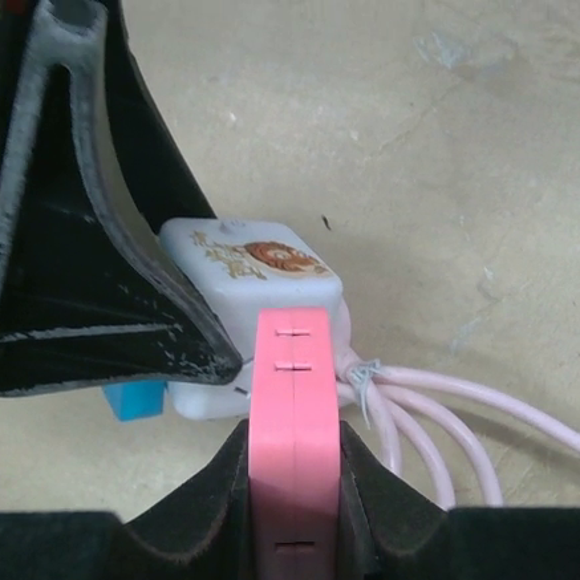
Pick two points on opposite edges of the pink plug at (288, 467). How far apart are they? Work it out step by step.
True span ≈ 1.6 cm
Endpoints: (248, 467), (340, 467)
Span in pixels = 340 - 248 = 92 px
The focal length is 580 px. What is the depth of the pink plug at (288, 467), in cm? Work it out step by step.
Distance from the camera = focal length * true span / span in pixels = 580 * 1.6 / 92 = 10.1 cm
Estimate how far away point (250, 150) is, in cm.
28.7
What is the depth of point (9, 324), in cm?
14.1
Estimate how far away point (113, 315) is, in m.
0.157
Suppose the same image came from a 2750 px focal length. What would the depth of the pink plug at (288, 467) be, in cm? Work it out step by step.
Distance from the camera = focal length * true span / span in pixels = 2750 * 1.6 / 92 = 47.8 cm
